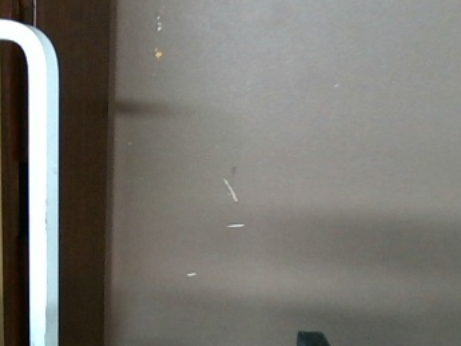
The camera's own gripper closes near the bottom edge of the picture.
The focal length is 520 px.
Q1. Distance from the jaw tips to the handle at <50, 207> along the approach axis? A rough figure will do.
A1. I'd say 4 centimetres.

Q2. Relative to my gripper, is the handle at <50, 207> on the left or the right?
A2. Looks like left.

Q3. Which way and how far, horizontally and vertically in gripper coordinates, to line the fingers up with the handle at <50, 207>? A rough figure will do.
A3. The gripper should go 4 centimetres to the left and 4 centimetres up.

